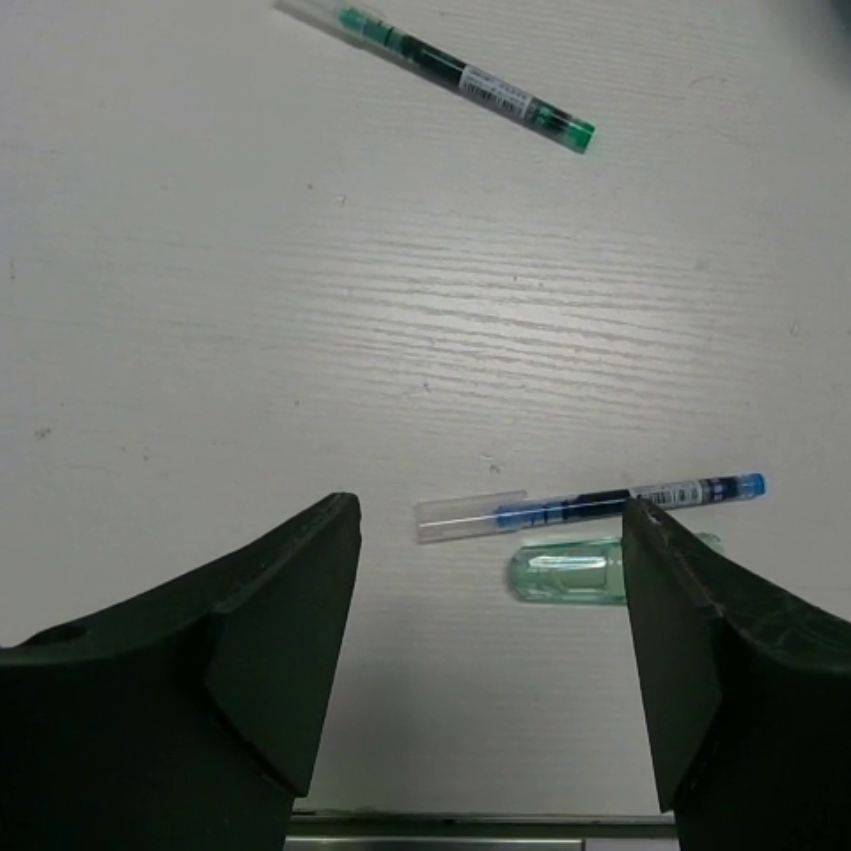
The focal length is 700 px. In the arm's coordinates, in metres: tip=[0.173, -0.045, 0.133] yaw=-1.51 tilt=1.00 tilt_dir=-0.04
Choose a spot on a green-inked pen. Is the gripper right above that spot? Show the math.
Green-inked pen: at (509, 101)
Spot straight below the gripper: (451, 509)
Gap right in the picture ≈ 0.022 m
Gap up in the picture ≈ 0.166 m
Picture right, in the arm's axes = (cos(yaw), sin(yaw)) = (cos(-1.51), sin(-1.51)) = (0.061, -0.998)
Picture up, in the arm's axes = (-sin(yaw), cos(yaw)) = (0.998, 0.061)
Move = gap right * picture right + gap up * picture up = 0.022 * (0.061, -0.998) + 0.166 * (0.998, 0.061) = (0.167, -0.012) m
Target = tip + move = (0.173, -0.045) + (0.167, -0.012) = (0.340, -0.057) m
Length of the move = sqrt(0.167^2 + (-0.012)^2) = 0.167 m
Lined up (within 0.02 m)? 0.167 >= 0.02, so no
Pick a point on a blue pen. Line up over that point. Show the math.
Blue pen: at (500, 513)
Spot straight below the gripper: (451, 509)
Gap right in the picture ≈ 0.020 m
Gap up in the picture ≈ -0.001 m
Picture right, in the arm's axes = (cos(yaw), sin(yaw)) = (cos(-1.51), sin(-1.51)) = (0.061, -0.998)
Picture up, in the arm's axes = (-sin(yaw), cos(yaw)) = (0.998, 0.061)
Move = gap right * picture right + gap up * picture up = 0.020 * (0.061, -0.998) + (-0.001) * (0.998, 0.061) = (0.000, -0.020) m
Target = tip + move = (0.173, -0.045) + (0.000, -0.020) = (0.173, -0.065) m
Length of the move = sqrt(0.000^2 + (-0.020)^2) = 0.02000 m
Lined up to begin with (within 0.02 m)? 0.02000 >= 0.02, so no
